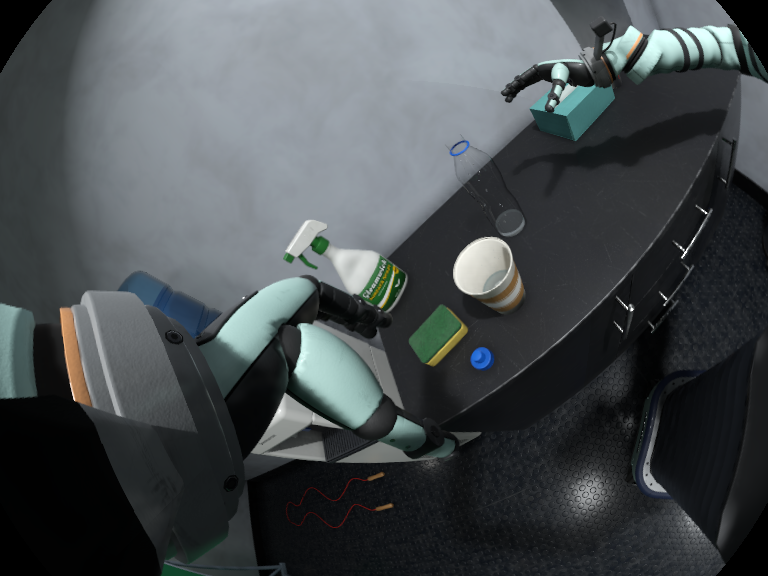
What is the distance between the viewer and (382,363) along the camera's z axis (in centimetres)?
86.0

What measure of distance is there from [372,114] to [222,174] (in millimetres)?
348

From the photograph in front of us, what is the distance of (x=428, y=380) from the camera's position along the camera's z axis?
449 mm

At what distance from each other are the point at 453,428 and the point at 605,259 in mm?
416

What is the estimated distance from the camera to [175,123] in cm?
35.5

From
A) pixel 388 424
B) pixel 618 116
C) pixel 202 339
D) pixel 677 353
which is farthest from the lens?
pixel 677 353

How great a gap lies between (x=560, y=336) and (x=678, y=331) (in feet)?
3.16

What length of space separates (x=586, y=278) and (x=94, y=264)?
3.860ft

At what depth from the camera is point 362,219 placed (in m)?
0.63

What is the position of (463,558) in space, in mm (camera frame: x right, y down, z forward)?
(366, 1244, 720)

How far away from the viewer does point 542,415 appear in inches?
30.66

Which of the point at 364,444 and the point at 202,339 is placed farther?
the point at 364,444

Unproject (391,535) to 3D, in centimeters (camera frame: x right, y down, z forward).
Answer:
(4.1, 135.9, 100.5)

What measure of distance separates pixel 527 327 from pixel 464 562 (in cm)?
125.5

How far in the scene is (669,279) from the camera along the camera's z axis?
0.43m

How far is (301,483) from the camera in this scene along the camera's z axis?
1.66 meters

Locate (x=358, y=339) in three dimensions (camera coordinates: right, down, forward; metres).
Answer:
(-0.084, 0.170, 0.861)

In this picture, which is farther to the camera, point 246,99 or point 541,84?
point 541,84

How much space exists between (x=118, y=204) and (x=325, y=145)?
55.3cm

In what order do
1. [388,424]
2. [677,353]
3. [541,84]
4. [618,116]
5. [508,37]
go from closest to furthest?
[388,424] < [618,116] < [508,37] < [541,84] < [677,353]

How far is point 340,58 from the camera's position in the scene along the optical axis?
380 mm

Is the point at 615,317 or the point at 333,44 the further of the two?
the point at 615,317

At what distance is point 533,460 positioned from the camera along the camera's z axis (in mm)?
814
